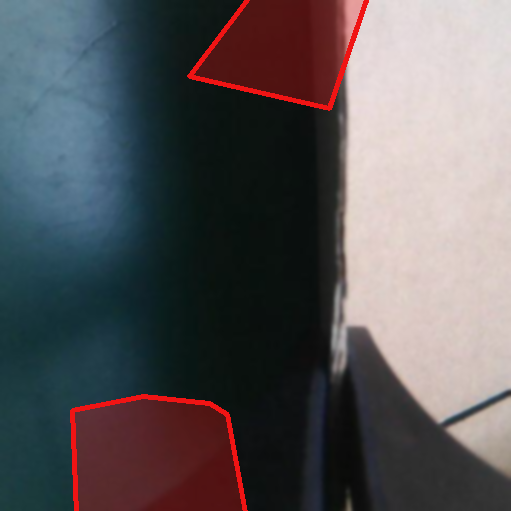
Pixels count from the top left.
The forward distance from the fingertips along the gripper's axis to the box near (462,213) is 5.2 in.
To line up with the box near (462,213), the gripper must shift right.
